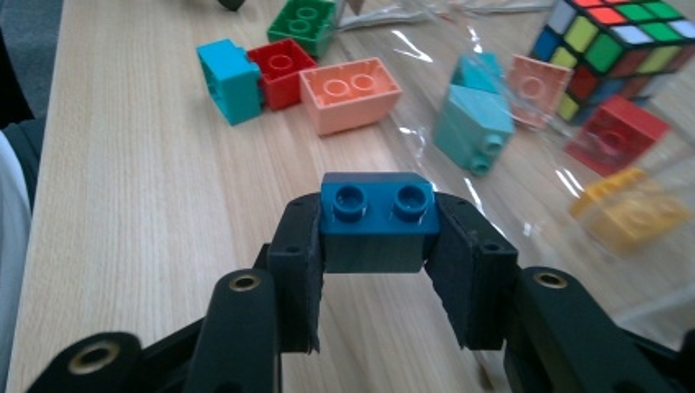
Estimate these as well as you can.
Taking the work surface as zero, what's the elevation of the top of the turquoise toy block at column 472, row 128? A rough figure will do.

0.03 m

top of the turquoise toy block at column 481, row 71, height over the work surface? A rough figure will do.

0.03 m

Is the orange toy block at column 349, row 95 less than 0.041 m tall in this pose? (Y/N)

Y

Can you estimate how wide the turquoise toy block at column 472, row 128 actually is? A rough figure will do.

0.04 m

